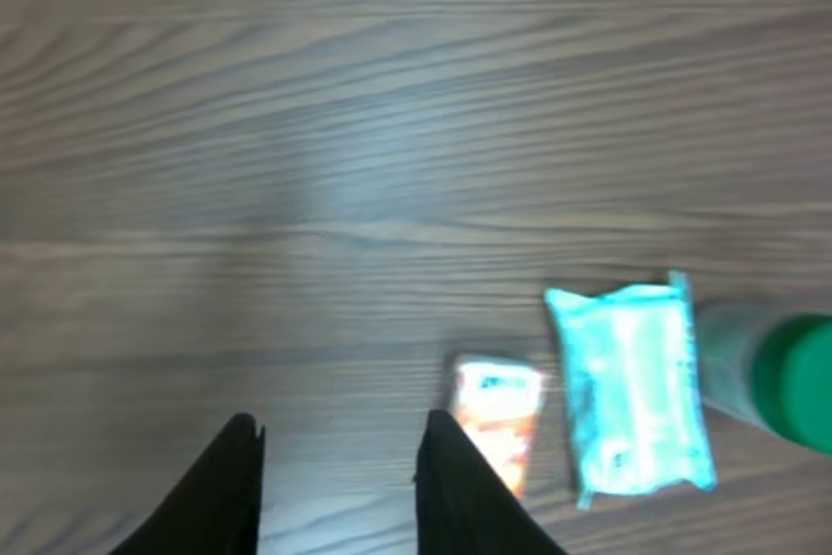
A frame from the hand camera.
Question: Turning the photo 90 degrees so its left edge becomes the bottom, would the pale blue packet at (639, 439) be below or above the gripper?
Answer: above

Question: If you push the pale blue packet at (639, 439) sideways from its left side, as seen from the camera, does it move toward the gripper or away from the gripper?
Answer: away from the gripper

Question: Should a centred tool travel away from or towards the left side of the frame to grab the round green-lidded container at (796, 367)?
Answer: away from

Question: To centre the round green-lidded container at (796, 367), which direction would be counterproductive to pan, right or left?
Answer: left

